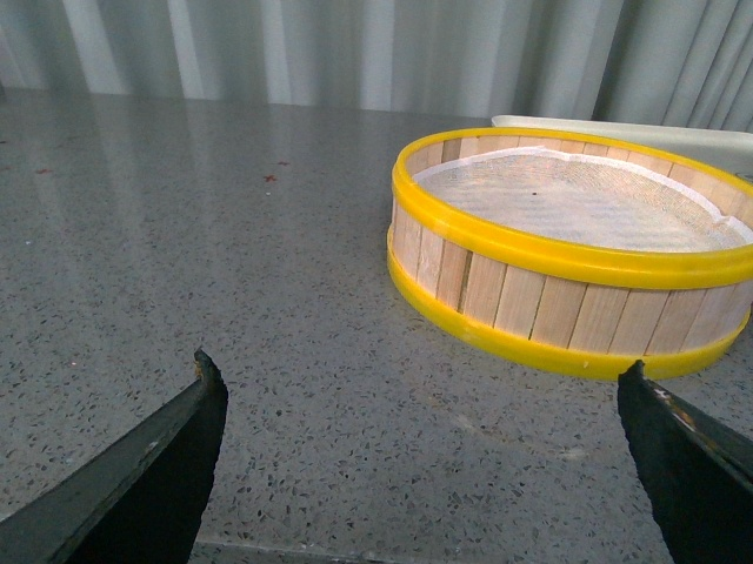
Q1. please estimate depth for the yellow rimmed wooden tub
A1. 20.8cm

